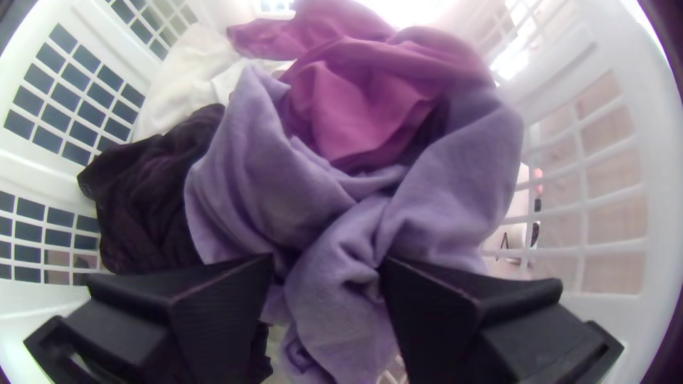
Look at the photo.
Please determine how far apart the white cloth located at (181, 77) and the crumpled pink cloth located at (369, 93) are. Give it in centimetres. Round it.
20

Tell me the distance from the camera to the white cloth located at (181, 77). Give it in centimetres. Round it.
20

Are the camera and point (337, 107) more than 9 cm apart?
Yes.

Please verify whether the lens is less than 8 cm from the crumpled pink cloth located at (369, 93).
No.

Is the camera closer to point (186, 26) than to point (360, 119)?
No.

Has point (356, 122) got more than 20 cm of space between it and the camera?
No.

